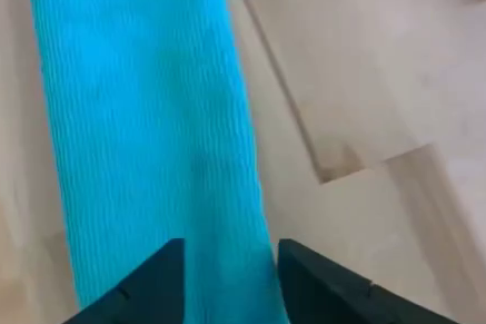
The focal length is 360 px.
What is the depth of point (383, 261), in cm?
13.4
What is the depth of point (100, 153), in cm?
13.6
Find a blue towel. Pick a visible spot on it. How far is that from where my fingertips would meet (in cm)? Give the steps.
Where the fingertips would meet: at (241, 253), depth: about 10.9 cm
Blue towel: at (147, 98), depth: about 13.9 cm
Ahead = object depth - fingertip depth = 13.9 - 10.9 = 3.0 cm
Right of the fingertips: about -3.3 cm
Down from the fingertips: about -5.4 cm
Distance = sqrt(ahead^2 + right^2 + down^2) = sqrt(3.0^2 + (-3.3)^2 + (-5.4)^2) = 7.0 cm
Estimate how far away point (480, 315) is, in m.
0.127
